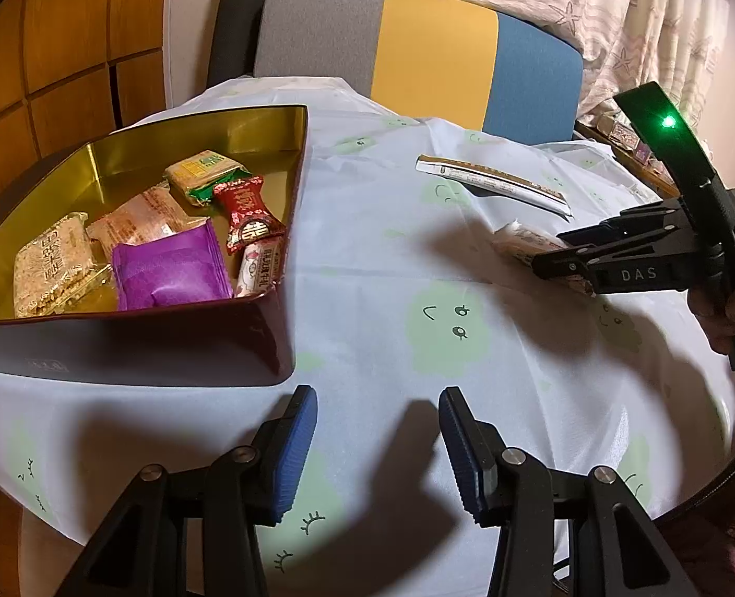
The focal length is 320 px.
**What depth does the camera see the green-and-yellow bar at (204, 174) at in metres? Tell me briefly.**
The camera is 0.208 m from the green-and-yellow bar at (204, 174).

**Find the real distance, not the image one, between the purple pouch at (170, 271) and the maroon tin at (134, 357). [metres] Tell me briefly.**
0.044 m

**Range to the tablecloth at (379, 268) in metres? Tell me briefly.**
It's about 0.189 m away.

